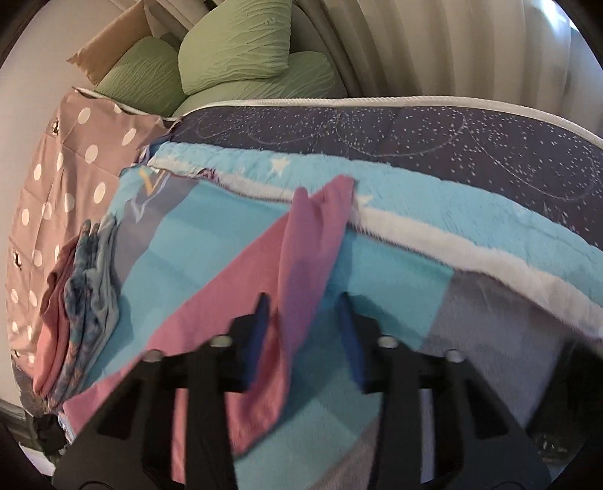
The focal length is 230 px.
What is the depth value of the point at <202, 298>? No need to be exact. 0.15 metres
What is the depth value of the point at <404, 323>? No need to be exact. 0.10 metres
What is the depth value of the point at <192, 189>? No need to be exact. 0.22 metres
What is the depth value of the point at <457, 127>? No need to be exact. 0.15 metres
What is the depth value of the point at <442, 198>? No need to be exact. 0.12 metres
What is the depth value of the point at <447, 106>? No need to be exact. 0.17 metres
